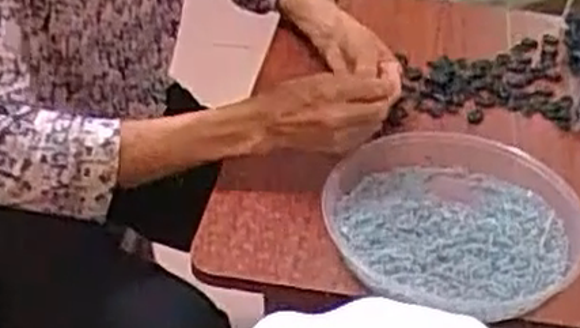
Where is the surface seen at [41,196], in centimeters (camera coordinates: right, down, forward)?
(-22.4, 2.9, 90.3)

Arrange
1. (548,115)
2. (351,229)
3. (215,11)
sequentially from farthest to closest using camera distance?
(215,11) > (548,115) > (351,229)

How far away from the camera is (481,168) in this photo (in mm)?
953

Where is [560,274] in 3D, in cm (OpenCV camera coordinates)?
(23.7, 9.7, 82.7)

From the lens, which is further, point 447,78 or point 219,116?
point 447,78

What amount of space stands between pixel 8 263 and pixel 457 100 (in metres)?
0.538

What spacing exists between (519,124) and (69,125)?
48.7 cm

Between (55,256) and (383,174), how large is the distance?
39.0 centimetres

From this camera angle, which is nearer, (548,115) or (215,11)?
(548,115)

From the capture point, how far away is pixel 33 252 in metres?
1.106

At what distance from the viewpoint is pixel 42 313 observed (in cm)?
111.2

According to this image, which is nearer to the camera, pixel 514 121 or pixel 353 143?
pixel 353 143

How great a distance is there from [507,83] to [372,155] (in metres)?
0.260

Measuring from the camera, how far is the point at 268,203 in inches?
36.56

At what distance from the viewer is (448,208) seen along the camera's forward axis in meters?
0.894

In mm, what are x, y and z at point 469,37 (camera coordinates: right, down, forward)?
(225, -158, 1183)

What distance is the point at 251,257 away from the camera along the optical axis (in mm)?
873

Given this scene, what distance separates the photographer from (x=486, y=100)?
1.099 metres

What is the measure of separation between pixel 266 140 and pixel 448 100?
269 millimetres

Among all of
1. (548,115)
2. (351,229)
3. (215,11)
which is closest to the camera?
(351,229)

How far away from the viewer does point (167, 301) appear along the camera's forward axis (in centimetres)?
102.5

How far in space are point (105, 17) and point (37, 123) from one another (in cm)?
24.4

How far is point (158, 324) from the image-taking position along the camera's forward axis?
103.7 centimetres
